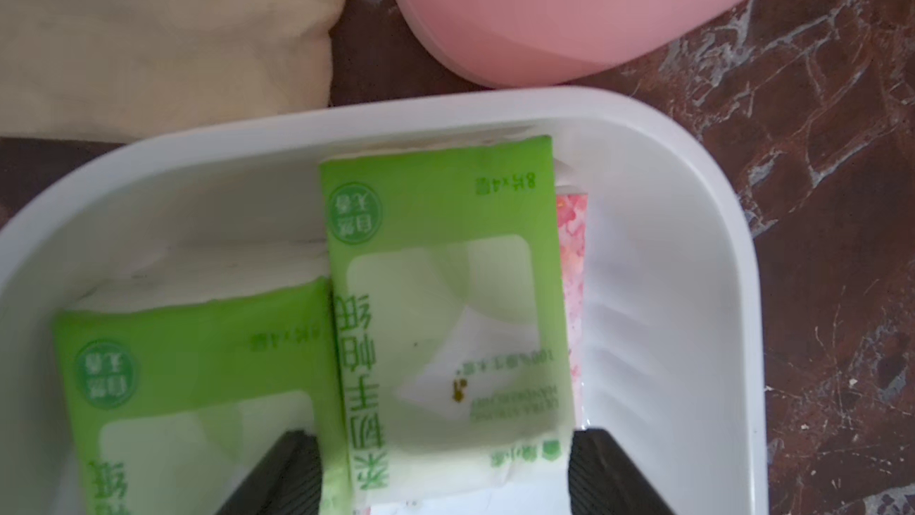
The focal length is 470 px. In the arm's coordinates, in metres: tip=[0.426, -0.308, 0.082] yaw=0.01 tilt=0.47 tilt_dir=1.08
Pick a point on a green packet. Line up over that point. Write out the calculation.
Green packet: pixel (443, 234)
Going straight down, the gripper lands at: (435, 435)
Offset right in the image ≈ 0.001 m
Offset up in the image ≈ 0.041 m
Image right, in the arm's axes = (cos(yaw), sin(yaw)) = (cos(0.01), sin(0.01)) = (1.000, 0.010)
Image up, in the arm's axes = (-sin(yaw), cos(yaw)) = (-0.010, 1.000)
Move = offset right × image right + offset up × image up = 0.001 × (1.000, 0.010) + 0.041 × (-0.010, 1.000) = (0.001, 0.041) m
Target = tip + move = (0.426, -0.308) + (0.001, 0.041) = (0.427, -0.267) m
Distance to move = √(0.001² + 0.041²) = 0.041 m
Lined up before moving (within 0.02 m)? 0.041 ≥ 0.02, so no
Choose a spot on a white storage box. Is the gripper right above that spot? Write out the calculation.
White storage box: pixel (707, 466)
Going straight down, the gripper lands at: (435, 435)
Offset right in the image ≈ 0.073 m
Offset up in the image ≈ -0.019 m
Image right, in the arm's axes = (cos(yaw), sin(yaw)) = (cos(0.01), sin(0.01)) = (1.000, 0.010)
Image up, in the arm's axes = (-sin(yaw), cos(yaw)) = (-0.010, 1.000)
Move = offset right × image right + offset up × image up = 0.073 × (1.000, 0.010) + (-0.019) × (-0.010, 1.000) = (0.073, -0.018) m
Target = tip + move = (0.426, -0.308) + (0.073, -0.018) = (0.499, -0.326) m
Distance to move = √(0.073² + (-0.018)²) = 0.075 m
Lined up (within 0.02 m)? 0.075 ≥ 0.02, so no
